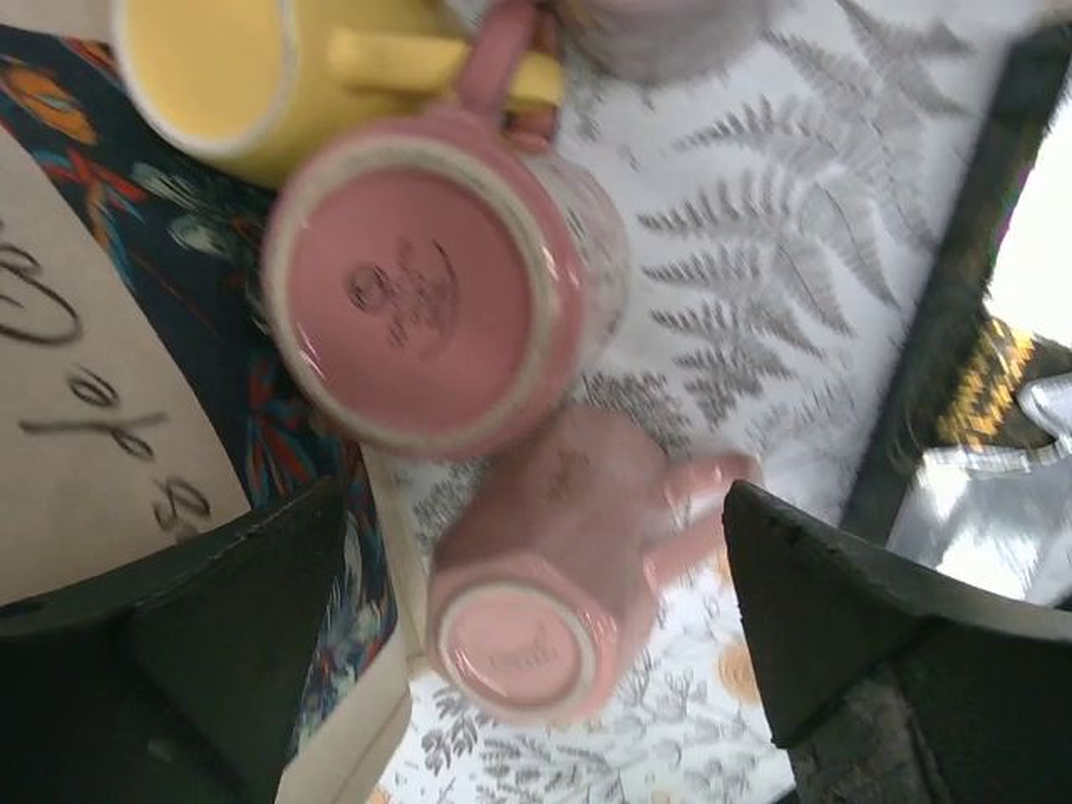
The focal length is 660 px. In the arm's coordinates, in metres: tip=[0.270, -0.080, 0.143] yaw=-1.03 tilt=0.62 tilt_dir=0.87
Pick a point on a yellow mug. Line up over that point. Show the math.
Yellow mug: at (247, 84)
Going straight down, the gripper lands at: (604, 370)
Error right in the image ~ -0.082 m
Error up in the image ~ 0.094 m
Image right, in the arm's axes = (cos(yaw), sin(yaw)) = (cos(-1.03), sin(-1.03)) = (0.515, -0.857)
Image up, in the arm's axes = (-sin(yaw), cos(yaw)) = (0.857, 0.515)
Move = error right * image right + error up * image up = -0.082 * (0.515, -0.857) + 0.094 * (0.857, 0.515) = (0.038, 0.119) m
New position = tip + move = (0.270, -0.080) + (0.038, 0.119) = (0.308, 0.039) m
Length of the move = sqrt(0.038**2 + 0.119**2) = 0.125 m
Already lined up (within 0.02 m)? 0.125 >= 0.02, so no
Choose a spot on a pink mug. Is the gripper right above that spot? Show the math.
Pink mug: at (582, 520)
Going straight down, the gripper lands at: (604, 370)
Error right in the image ~ 0.005 m, after correcting for the viewing angle (in raw pixels, the point is left of the landing spot)
Error up in the image ~ -0.026 m
Image right, in the arm's axes = (cos(yaw), sin(yaw)) = (cos(-1.03), sin(-1.03)) = (0.515, -0.857)
Image up, in the arm's axes = (-sin(yaw), cos(yaw)) = (0.857, 0.515)
Move = error right * image right + error up * image up = 0.005 * (0.515, -0.857) + (-0.026) * (0.857, 0.515) = (-0.020, -0.018) m
New position = tip + move = (0.270, -0.080) + (-0.020, -0.018) = (0.250, -0.098) m
Length of the move = sqrt((-0.020)**2 + (-0.018)**2) = 0.027 m
Lined up (within 0.02 m)? 0.027 >= 0.02, so no
